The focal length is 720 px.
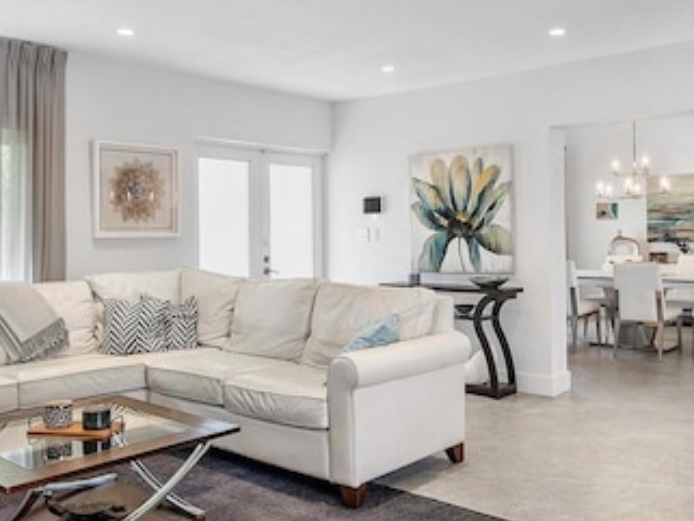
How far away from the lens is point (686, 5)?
13.0ft

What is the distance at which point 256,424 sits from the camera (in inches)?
150

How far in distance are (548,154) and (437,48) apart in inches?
50.8

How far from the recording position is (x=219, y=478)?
383 centimetres

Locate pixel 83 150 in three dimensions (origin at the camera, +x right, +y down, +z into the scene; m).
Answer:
(-1.87, -0.79, 5.21)

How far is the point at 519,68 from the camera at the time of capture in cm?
555

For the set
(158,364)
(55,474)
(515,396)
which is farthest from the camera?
(515,396)

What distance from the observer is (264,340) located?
460 cm

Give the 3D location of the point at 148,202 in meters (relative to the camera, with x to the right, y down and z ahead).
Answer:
(-1.51, -0.45, 5.57)

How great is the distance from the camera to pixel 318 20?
4.31 meters

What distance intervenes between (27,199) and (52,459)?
104 inches

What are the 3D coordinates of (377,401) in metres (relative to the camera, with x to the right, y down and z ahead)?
(0.15, 0.66, 3.49)

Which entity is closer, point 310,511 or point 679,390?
point 310,511

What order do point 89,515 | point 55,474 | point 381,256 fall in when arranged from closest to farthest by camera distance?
point 55,474 < point 89,515 < point 381,256

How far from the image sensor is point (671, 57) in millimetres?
4842

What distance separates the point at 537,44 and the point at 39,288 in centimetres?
363

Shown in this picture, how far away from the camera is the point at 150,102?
5.58 metres

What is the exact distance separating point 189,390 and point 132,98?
2.46m

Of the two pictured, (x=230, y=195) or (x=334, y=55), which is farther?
(x=230, y=195)

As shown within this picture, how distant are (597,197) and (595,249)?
0.74m

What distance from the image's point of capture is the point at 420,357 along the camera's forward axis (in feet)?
12.1

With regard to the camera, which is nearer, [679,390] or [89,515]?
[89,515]

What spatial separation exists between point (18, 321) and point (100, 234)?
3.52 feet
